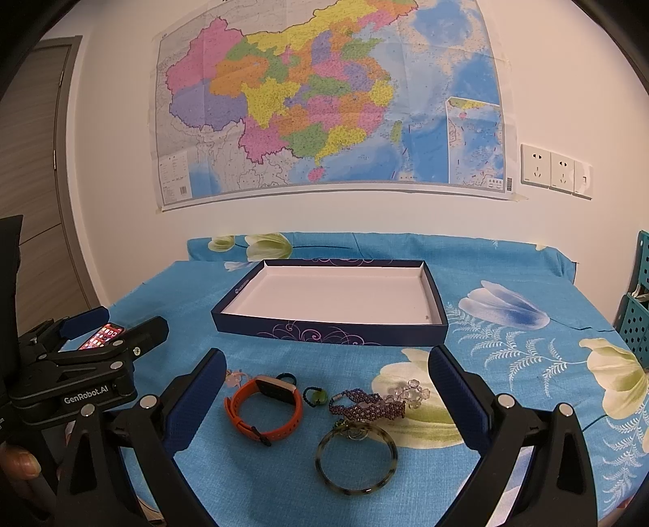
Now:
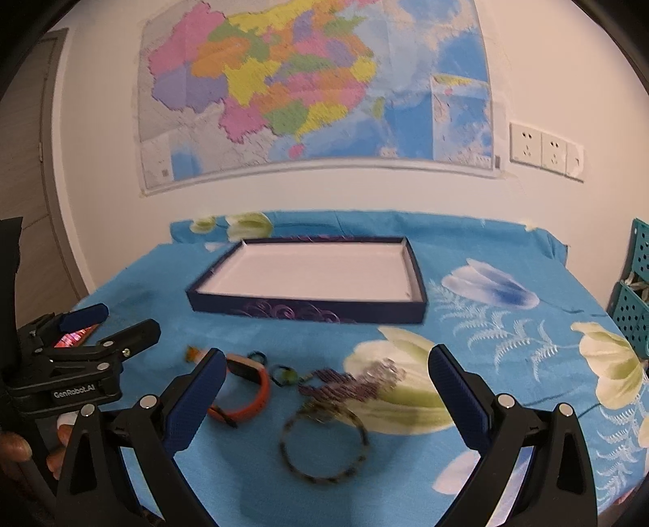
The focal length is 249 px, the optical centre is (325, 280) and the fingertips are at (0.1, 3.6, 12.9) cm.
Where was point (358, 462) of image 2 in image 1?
[389, 475]
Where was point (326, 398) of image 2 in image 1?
[357, 416]
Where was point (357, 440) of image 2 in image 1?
[387, 455]
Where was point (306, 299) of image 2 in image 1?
[331, 322]
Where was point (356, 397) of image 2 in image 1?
[385, 415]
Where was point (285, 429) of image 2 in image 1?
[320, 446]
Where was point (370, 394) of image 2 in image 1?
[397, 412]
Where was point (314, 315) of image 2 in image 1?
[340, 337]
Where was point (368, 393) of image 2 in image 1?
[396, 411]
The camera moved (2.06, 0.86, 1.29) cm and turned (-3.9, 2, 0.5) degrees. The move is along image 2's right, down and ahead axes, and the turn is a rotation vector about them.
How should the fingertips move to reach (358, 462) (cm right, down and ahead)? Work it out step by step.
Same point in image 1: (389, 475)
Lens distortion: too large to triangulate
Depth ≈ 13.7 cm
Right of the camera ≈ 2.3 cm
Down from the camera ≈ 12.5 cm
From the fingertips = (right, down, depth) - fingertips = (2.3, 12.5, 13.7) - (0.1, 3.6, 12.9) = (2.2, 8.9, 0.8) cm
Between the fingers? no
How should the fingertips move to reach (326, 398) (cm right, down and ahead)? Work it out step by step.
Same point in image 1: (357, 416)
Lens distortion: too large to triangulate
Depth ≈ 18.0 cm
Right of the camera ≈ 0.1 cm
Down from the camera ≈ 9.2 cm
From the fingertips = (right, down, depth) - fingertips = (0.1, 9.2, 18.0) - (0.1, 3.6, 12.9) = (0.0, 5.6, 5.1) cm
Between the fingers? no
